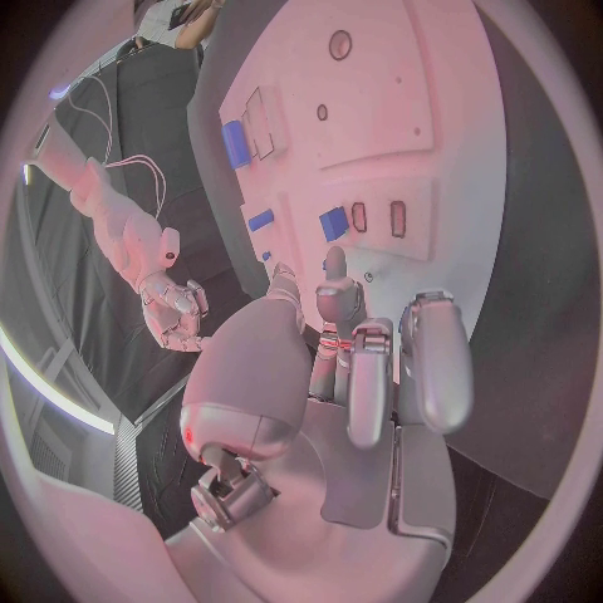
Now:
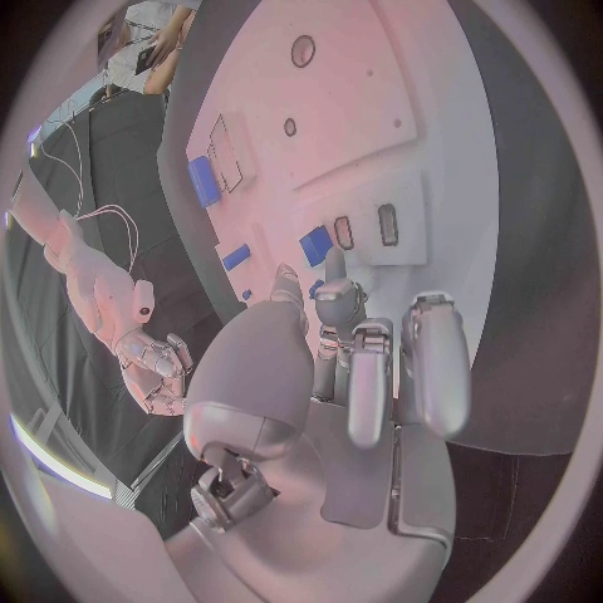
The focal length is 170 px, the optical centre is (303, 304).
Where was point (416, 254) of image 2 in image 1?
[419, 250]
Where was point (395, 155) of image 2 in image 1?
[412, 158]
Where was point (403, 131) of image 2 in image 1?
[422, 139]
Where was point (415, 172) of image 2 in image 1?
[427, 178]
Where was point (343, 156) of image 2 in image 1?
[366, 150]
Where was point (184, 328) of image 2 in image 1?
[203, 277]
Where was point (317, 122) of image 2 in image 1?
[346, 114]
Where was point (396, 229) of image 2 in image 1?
[404, 224]
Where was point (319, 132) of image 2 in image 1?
[347, 124]
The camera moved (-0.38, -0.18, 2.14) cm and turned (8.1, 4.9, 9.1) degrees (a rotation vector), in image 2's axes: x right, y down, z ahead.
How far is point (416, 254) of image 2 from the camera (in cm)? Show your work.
Match in image 1: (419, 250)
Lens distortion: too large to triangulate
Depth by eye: about 10.2 cm
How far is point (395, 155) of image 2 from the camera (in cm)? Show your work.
Match in image 1: (412, 158)
Lens distortion: too large to triangulate
Depth by eye: about 8.5 cm
